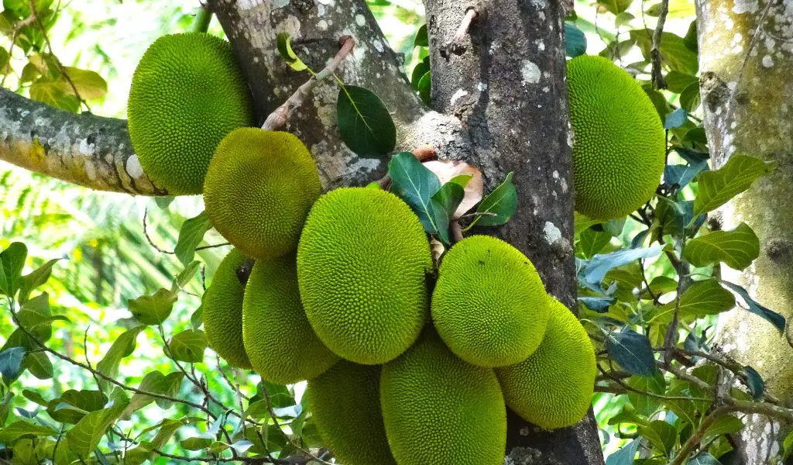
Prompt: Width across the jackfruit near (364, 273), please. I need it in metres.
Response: Just about 0.22 metres.

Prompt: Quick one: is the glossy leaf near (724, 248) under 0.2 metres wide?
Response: yep

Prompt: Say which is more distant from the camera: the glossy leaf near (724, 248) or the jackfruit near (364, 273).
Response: That's the glossy leaf.

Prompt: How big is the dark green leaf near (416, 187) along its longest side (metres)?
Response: 0.15 metres end to end.

